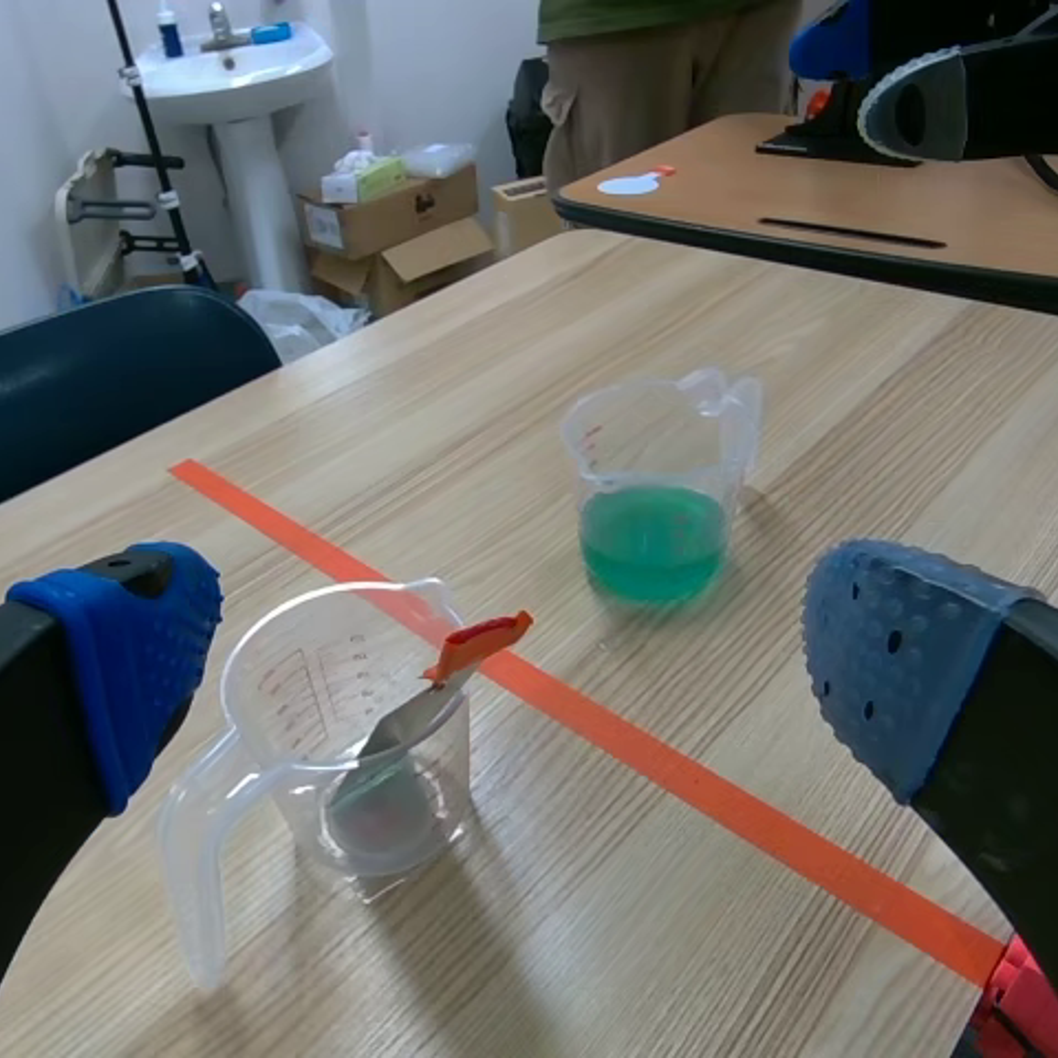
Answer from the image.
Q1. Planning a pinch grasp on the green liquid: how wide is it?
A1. about 6.9 cm

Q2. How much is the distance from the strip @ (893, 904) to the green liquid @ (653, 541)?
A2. about 18.3 cm

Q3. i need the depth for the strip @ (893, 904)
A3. about 31.0 cm

